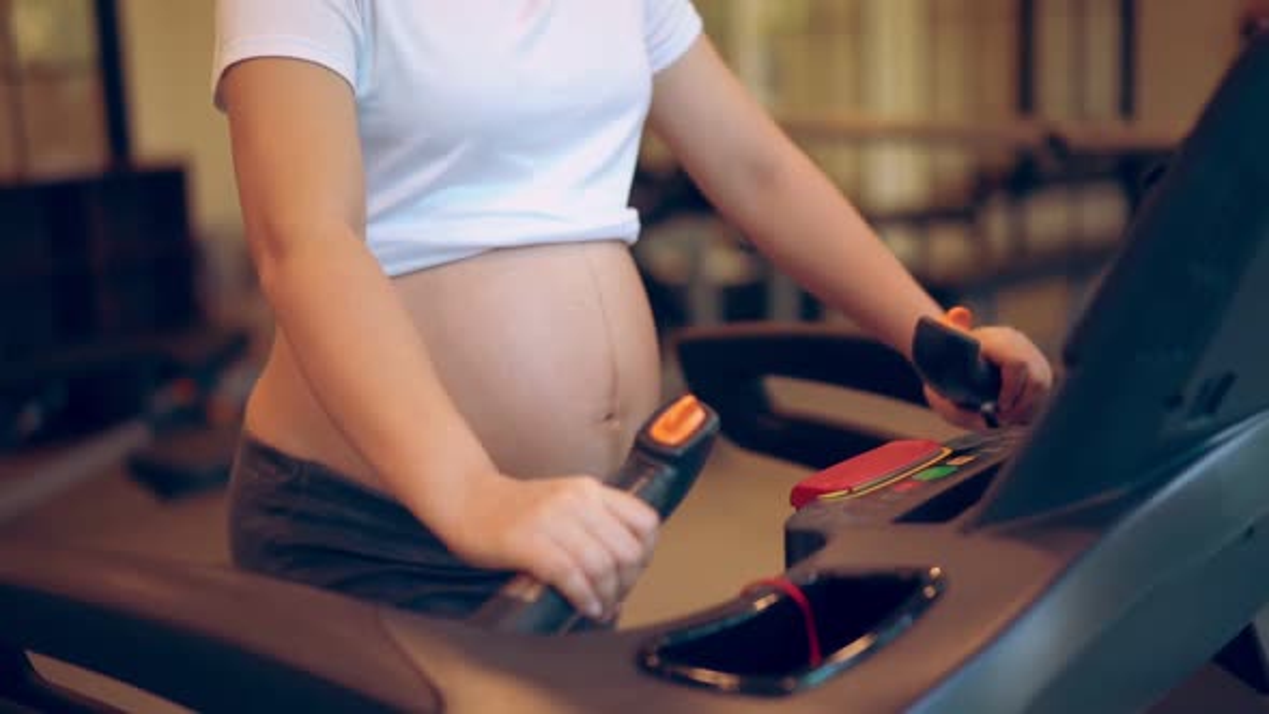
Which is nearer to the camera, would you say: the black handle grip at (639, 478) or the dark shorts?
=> the black handle grip
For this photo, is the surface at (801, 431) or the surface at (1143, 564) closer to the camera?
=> the surface at (1143, 564)
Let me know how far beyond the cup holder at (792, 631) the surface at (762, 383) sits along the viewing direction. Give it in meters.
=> 0.75 metres
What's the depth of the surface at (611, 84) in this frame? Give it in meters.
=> 2.01 metres
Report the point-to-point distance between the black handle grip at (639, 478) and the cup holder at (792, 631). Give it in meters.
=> 0.13 metres
